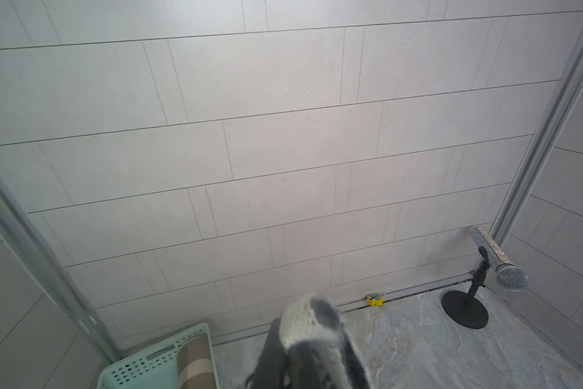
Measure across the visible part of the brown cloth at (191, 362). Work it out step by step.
Physical size ≈ 8.8 cm
Edges: (177, 363), (212, 361)
Size in the image = √((212 - 177)² + (363 - 361)²) = 35 px
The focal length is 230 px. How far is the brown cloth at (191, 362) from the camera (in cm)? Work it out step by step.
Distance from the camera = focal length × physical size / size in the image = 230 × 8.8 / 35 = 57.8 cm
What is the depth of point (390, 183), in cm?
55.3
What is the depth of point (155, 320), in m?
0.595
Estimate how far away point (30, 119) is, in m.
0.352
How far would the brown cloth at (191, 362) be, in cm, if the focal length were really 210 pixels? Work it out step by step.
Distance from the camera = focal length × physical size / size in the image = 210 × 8.8 / 35 = 52.8 cm
